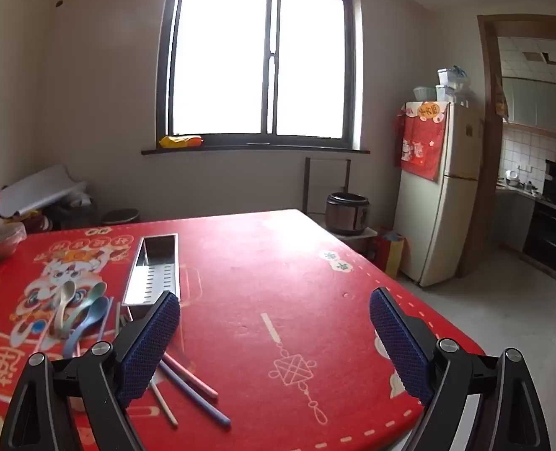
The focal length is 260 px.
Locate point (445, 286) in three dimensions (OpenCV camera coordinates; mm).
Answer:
(1375, 500, 1765)

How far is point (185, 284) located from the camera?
47.4 centimetres

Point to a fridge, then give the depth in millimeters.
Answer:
(439,196), 1493 millimeters

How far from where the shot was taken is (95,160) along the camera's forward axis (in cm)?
121.5

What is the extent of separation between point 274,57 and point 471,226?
6.474ft

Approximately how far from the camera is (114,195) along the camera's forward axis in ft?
4.327

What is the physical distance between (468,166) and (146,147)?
83.06 inches

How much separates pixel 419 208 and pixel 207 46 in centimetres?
183.5

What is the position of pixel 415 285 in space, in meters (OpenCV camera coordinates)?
(1.081, 0.466, 1.795)

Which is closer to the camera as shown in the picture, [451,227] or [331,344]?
[331,344]

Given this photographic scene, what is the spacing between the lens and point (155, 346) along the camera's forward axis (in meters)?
0.083

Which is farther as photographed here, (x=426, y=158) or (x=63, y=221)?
(x=426, y=158)

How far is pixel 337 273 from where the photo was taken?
534mm

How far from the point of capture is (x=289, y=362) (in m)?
0.309

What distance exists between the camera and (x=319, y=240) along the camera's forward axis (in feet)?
2.300

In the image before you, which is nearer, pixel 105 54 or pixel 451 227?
pixel 105 54

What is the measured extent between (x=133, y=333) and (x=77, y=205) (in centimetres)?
137.0

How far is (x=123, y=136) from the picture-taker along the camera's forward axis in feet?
4.072

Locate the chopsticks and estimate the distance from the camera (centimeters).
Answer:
(192,387), 25.8 centimeters
